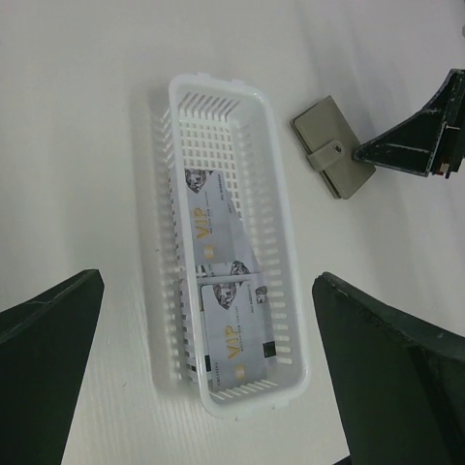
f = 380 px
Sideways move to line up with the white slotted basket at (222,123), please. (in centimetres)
Right by 1.6 centimetres.
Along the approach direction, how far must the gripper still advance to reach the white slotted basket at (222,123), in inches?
9.4 inches.
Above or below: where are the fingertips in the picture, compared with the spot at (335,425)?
Above.
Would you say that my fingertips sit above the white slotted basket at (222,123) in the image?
No.
